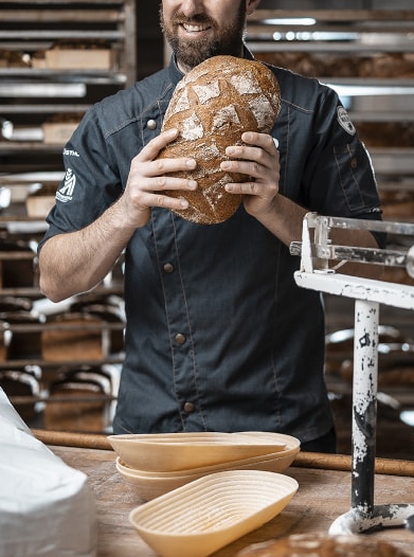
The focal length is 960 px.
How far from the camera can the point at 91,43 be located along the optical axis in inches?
134

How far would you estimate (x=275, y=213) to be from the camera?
1.62 meters

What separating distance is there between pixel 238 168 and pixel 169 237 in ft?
1.31

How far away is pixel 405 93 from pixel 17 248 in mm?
1628

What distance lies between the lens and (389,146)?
3524 millimetres

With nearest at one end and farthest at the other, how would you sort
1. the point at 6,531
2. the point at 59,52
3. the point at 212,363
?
the point at 6,531 → the point at 212,363 → the point at 59,52

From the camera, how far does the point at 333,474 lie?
60.5 inches

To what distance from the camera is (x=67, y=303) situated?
3.65 meters

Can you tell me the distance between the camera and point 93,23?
16.1 feet

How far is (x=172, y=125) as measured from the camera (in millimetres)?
1565

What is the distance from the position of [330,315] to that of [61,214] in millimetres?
2784

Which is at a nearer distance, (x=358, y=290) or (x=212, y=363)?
(x=358, y=290)

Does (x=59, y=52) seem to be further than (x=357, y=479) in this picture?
Yes

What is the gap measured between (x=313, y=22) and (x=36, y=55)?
3.42ft

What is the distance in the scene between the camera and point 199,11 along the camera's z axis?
1.72m

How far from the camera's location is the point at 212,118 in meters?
1.52

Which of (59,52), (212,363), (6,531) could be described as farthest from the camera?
(59,52)

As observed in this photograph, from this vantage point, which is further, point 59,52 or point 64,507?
point 59,52

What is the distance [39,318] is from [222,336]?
192 cm

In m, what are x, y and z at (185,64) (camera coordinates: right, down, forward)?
(-0.04, -0.41, 1.82)

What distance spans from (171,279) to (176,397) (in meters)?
0.23

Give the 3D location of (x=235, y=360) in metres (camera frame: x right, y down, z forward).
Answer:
(0.05, 0.16, 1.84)

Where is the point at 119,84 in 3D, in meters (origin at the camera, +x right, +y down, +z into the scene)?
(-0.34, -0.74, 3.66)
